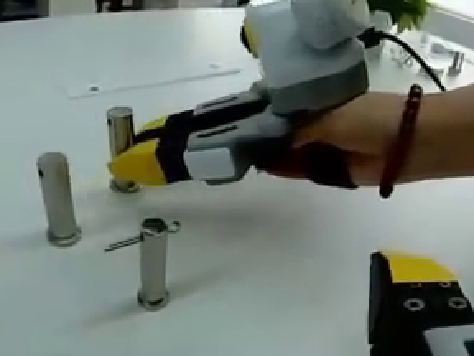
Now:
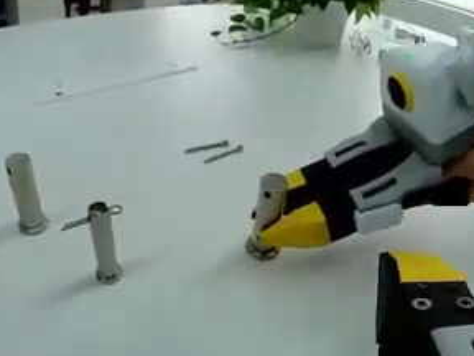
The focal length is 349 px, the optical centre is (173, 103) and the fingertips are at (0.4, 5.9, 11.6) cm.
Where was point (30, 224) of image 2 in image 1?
[61, 234]
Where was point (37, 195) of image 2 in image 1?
[71, 202]
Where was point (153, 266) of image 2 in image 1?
[205, 290]
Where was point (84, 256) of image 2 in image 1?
[127, 276]
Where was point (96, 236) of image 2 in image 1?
[144, 256]
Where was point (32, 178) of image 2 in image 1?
[67, 183]
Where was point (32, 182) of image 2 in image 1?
[67, 187]
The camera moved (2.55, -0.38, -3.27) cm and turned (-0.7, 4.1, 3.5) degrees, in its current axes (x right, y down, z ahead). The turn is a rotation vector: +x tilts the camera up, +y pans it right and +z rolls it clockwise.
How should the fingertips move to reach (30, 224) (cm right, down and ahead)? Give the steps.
Match in image 1: (61, 234)
Lens distortion: too large to triangulate
Depth ≈ 24.4 cm
Right of the camera ≈ -11.1 cm
Down from the camera ≈ 9.4 cm
Offset = (right, down, depth) − fingertips = (-11.1, 9.4, 24.4) − (0.4, 5.9, 11.6) = (-11.5, 3.5, 12.8) cm
Between the fingers? no
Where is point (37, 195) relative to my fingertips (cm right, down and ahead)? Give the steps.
Match in image 1: (71, 202)
Lens distortion: too large to triangulate
Depth ≈ 24.4 cm
Right of the camera ≈ -10.3 cm
Down from the camera ≈ 6.9 cm
Offset = (right, down, depth) − fingertips = (-10.3, 6.9, 24.4) − (0.4, 5.9, 11.6) = (-10.7, 1.0, 12.8) cm
Between the fingers? no
